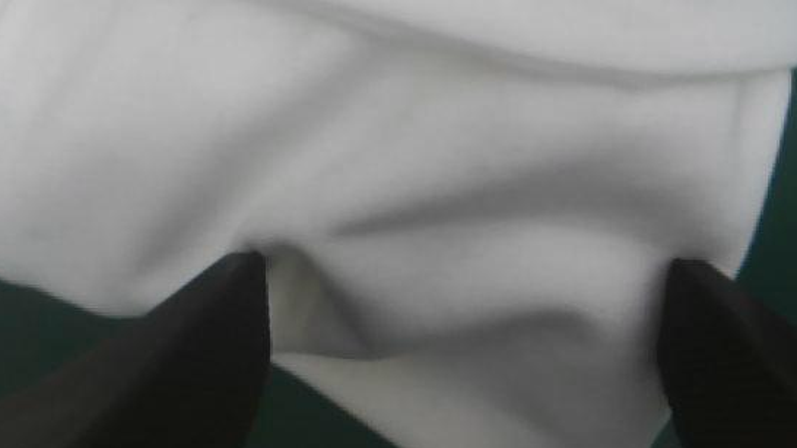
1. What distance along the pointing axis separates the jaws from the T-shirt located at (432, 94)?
11 mm
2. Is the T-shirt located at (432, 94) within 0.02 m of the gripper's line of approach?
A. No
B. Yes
A
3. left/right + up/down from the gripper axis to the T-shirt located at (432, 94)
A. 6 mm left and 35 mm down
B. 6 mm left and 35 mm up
B
